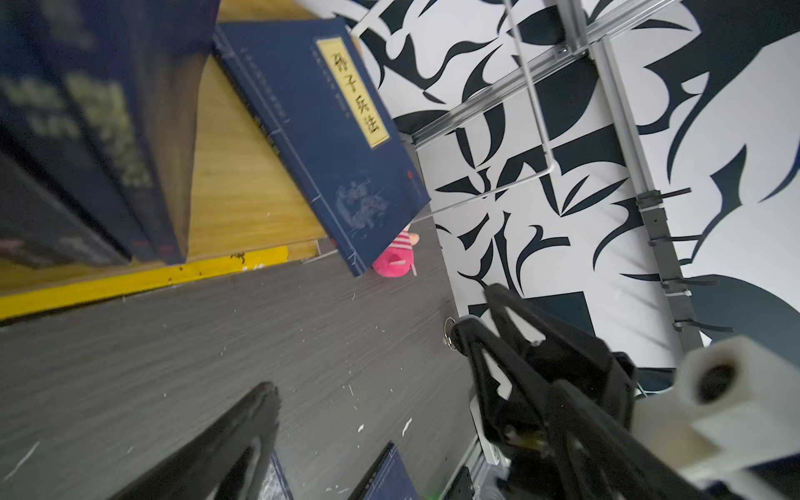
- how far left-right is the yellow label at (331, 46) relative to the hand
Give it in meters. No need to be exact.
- Around 0.07 m left.
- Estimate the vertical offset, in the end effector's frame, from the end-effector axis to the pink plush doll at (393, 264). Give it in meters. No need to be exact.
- Shift 0.17 m down.
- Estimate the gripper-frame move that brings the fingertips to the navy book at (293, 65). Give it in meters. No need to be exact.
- Move the gripper 0.09 m left, 0.10 m up and 0.19 m forward.
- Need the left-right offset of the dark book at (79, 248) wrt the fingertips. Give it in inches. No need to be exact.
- About 4 in left, I think.
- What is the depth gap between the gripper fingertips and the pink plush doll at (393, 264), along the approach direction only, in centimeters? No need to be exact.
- 37 cm or so.
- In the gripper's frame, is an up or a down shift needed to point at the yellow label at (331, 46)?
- You'd move up.
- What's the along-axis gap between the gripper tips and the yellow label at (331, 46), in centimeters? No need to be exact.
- I'd say 23 cm.
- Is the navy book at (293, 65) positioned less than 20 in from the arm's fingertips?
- Yes.
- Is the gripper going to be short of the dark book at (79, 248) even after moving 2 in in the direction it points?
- No.
